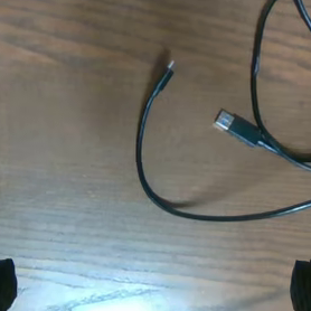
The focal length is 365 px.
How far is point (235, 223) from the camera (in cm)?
30.9
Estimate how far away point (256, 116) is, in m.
0.317
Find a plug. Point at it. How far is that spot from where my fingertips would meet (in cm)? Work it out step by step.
Where the fingertips would meet: pixel (152, 277), depth ≈ 9.5 cm
Plug: pixel (235, 125), depth ≈ 31.2 cm
Ahead = object depth - fingertip depth = 31.2 - 9.5 = 21.7 cm
Right of the fingertips ≈ 6.9 cm
Down from the fingertips ≈ -5.4 cm
Straight-line distance = √(ahead² + right² + down²) = √(21.7² + 6.9² + (-5.4)²) = 23.4 cm
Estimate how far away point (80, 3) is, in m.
0.303
